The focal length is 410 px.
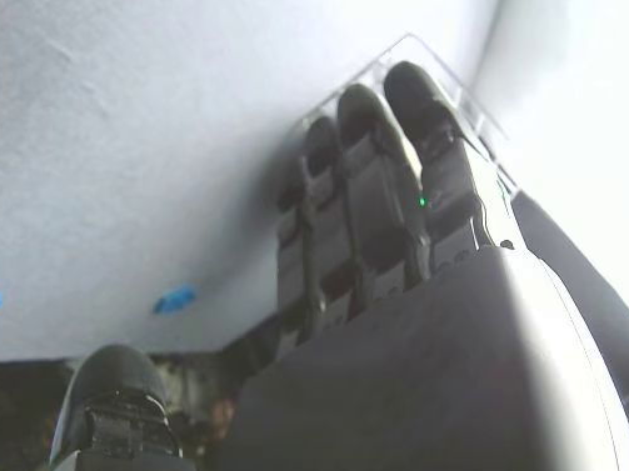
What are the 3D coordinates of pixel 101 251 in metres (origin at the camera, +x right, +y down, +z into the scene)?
(-0.181, 0.014, 0.358)

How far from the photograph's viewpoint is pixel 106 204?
31.4 cm

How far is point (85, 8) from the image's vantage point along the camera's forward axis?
0.645ft

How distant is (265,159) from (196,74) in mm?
134

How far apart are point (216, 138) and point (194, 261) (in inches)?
7.91

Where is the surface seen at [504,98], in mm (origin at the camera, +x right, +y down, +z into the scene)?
(235, -170, 511)

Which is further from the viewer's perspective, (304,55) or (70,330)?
(70,330)

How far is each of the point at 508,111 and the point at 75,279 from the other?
0.519 meters

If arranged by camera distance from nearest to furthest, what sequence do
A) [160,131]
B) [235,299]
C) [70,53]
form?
[70,53] → [160,131] → [235,299]

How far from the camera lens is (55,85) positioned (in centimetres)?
21.8

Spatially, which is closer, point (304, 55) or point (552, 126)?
point (304, 55)

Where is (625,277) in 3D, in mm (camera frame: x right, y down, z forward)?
(422, 57, 537)

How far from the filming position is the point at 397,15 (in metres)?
0.339

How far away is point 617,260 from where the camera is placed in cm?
52.8

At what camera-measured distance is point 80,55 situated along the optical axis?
0.213 meters

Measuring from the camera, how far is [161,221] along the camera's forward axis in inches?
14.78

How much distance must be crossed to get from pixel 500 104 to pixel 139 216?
446 millimetres

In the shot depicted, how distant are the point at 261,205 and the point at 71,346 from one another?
269 millimetres

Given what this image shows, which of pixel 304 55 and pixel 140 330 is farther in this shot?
pixel 140 330

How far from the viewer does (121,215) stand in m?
0.335

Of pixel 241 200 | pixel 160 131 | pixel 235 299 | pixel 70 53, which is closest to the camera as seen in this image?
pixel 70 53

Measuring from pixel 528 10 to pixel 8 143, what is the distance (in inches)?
17.46

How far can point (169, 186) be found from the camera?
0.342 meters
